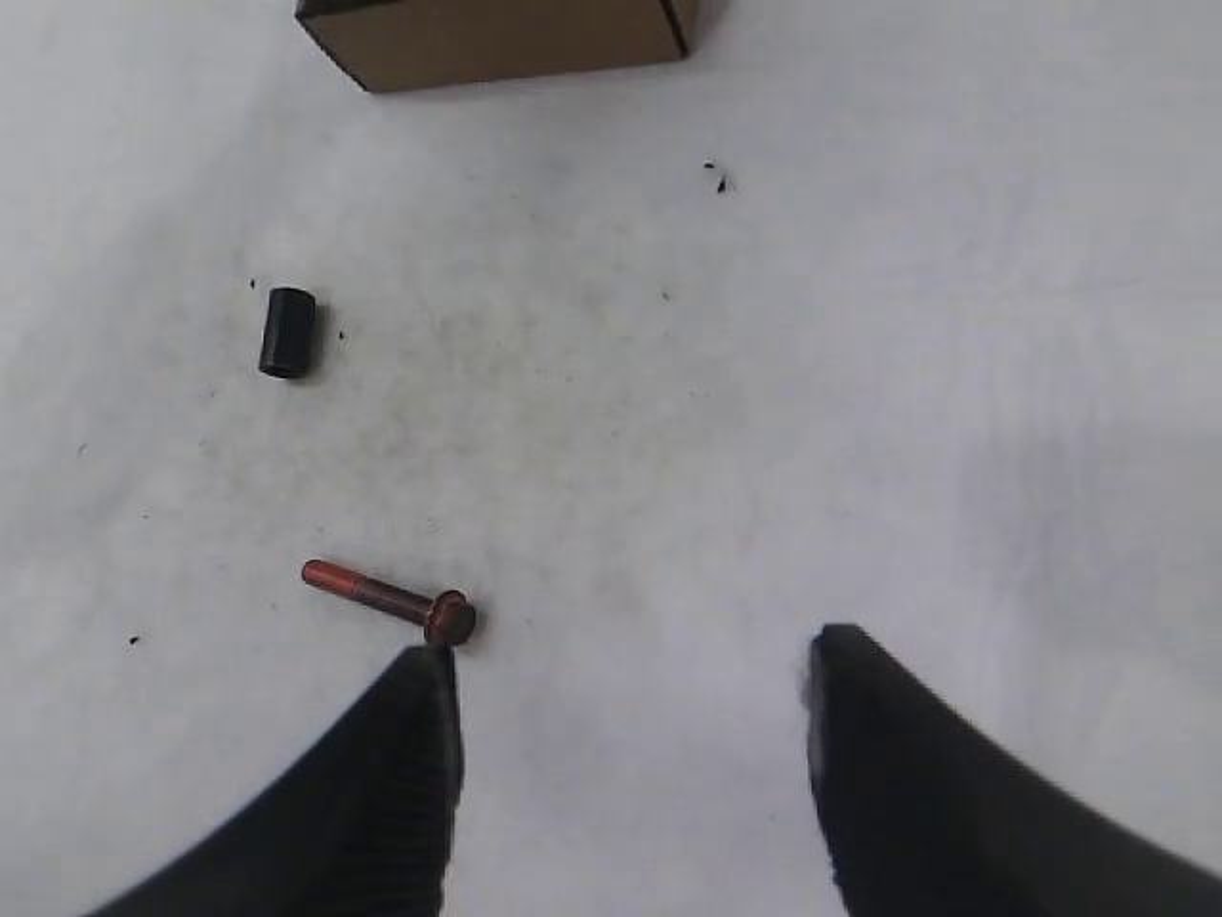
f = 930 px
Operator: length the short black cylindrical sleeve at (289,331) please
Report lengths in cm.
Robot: Maybe 3.6 centimetres.
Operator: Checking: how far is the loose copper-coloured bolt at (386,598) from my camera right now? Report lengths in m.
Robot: Maybe 0.337 metres.
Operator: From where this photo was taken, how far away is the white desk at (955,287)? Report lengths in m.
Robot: 0.314 metres, roughly.
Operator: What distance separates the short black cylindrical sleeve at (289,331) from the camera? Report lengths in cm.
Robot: About 38.0 centimetres from the camera.
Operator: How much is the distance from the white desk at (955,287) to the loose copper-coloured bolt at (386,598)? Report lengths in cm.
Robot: Straight line: 22.5 centimetres.
